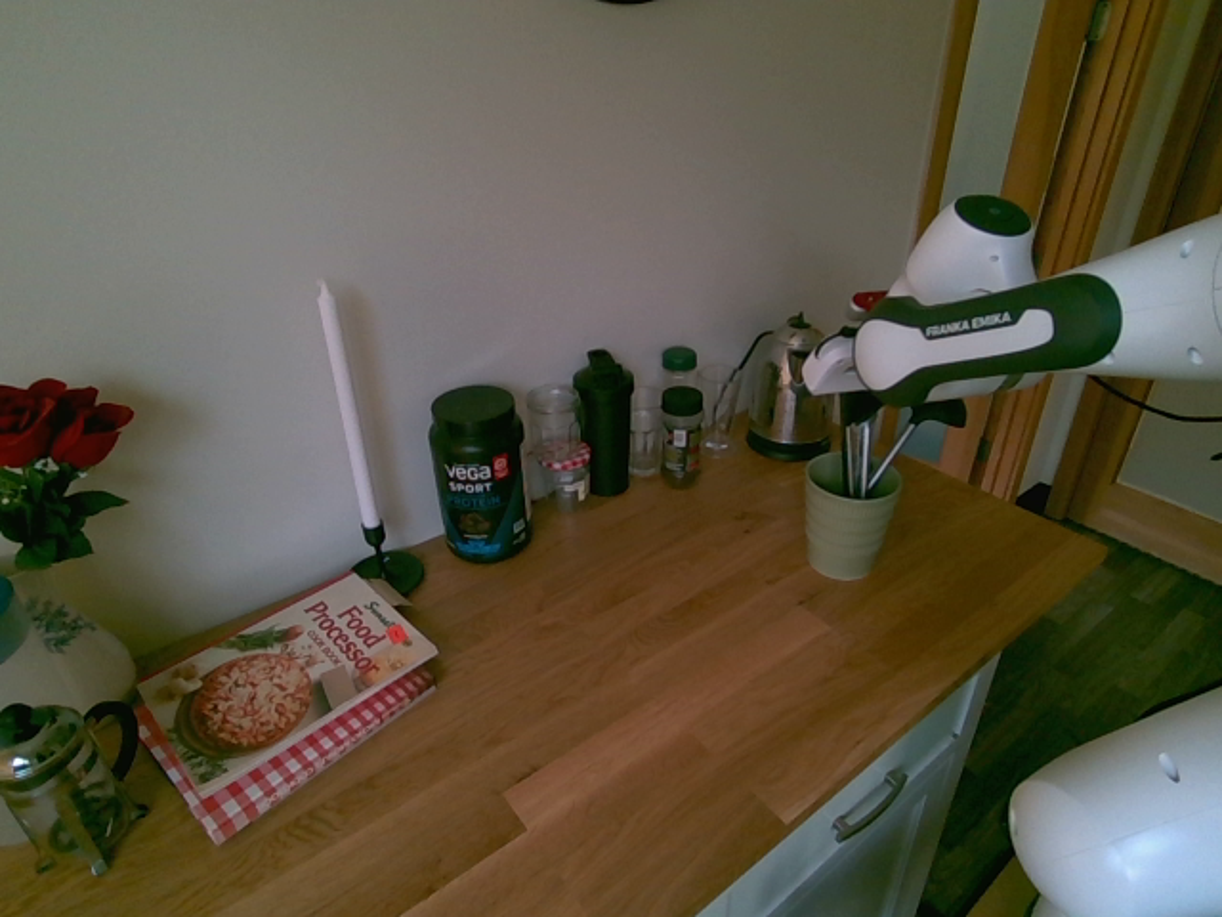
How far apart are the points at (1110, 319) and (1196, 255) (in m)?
0.055
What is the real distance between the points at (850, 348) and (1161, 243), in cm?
34.0
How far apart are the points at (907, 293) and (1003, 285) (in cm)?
10.1
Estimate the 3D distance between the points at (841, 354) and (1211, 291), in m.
0.375
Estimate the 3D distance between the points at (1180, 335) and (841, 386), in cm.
40.2
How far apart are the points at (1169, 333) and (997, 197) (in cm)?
26.5
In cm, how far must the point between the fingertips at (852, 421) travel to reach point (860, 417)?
1.7
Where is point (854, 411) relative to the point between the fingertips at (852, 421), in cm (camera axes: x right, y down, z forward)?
-1.1, -1.0, -4.3
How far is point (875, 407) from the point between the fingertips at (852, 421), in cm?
4.7
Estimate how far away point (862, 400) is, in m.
0.907
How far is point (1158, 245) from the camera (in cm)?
48.1
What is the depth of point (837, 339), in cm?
80.2
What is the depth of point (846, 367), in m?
0.830
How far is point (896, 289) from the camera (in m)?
0.768
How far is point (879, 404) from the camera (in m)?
0.922
